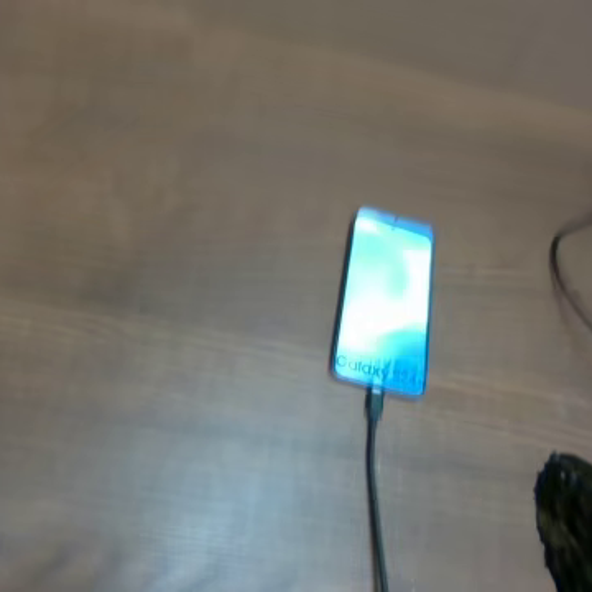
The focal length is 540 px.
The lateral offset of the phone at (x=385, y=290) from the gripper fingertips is 11.6 cm right.
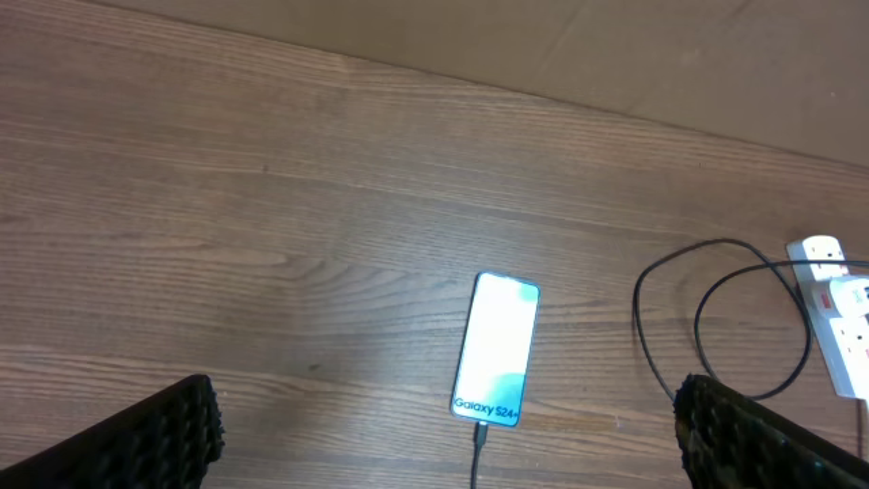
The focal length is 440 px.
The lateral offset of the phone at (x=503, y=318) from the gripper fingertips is 7.5 cm right.
